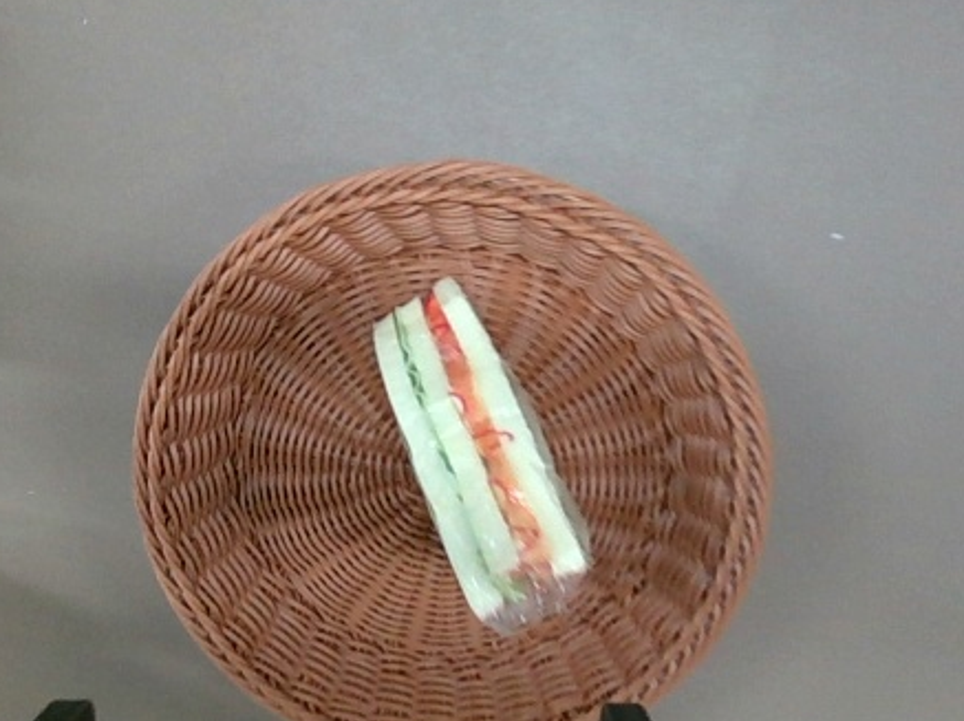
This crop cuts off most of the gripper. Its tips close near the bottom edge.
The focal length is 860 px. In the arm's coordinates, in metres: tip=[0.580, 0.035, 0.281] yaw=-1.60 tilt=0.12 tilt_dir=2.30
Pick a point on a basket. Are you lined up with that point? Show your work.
Basket: at (283, 541)
Spot straight below the gripper: (428, 449)
Error right in the image: about -0.083 m
Error up in the image: about -0.072 m
Image right, in the arm's axes = (cos(yaw), sin(yaw)) = (cos(-1.60), sin(-1.60)) = (-0.029, -1.000)
Image up, in the arm's axes = (-sin(yaw), cos(yaw)) = (1.000, -0.029)
Move = error right * image right + error up * image up = -0.083 * (-0.029, -1.000) + (-0.072) * (1.000, -0.029) = (-0.070, 0.085) m
Goal = tip + move = (0.580, 0.035) + (-0.070, 0.085) = (0.510, 0.120) m
Length of the move = sqrt((-0.070)^2 + 0.085^2) = 0.110 m
Lined up (within 0.02 m)? 0.110 >= 0.02, so no
